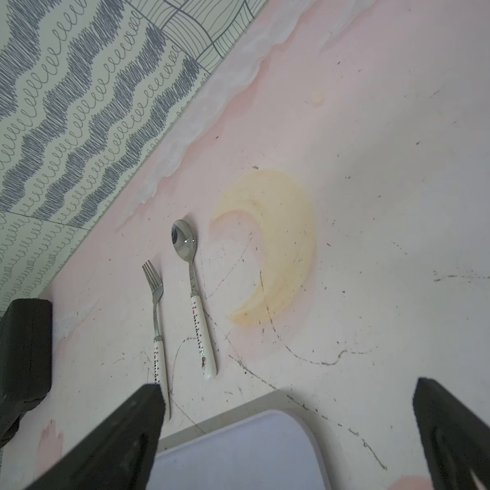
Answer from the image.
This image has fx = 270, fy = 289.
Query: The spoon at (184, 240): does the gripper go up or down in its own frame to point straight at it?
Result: down
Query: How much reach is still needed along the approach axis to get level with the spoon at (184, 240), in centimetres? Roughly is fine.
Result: 23
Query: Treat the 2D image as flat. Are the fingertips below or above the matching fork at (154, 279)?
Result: below
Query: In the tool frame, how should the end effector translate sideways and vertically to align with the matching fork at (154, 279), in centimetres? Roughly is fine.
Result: left 18, down 12
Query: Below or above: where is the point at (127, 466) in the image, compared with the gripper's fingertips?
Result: below
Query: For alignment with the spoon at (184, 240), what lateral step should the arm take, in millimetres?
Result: left 124
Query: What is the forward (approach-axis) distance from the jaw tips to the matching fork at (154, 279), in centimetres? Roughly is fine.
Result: 25
